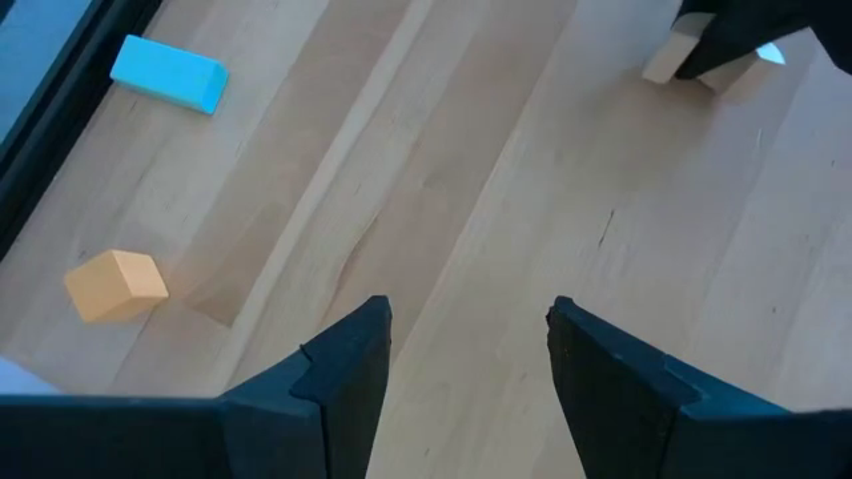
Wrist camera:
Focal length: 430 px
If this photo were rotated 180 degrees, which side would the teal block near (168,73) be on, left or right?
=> Right.
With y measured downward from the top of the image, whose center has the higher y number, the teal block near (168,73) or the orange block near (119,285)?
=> The orange block.
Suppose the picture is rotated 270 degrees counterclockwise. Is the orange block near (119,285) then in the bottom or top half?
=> Top.
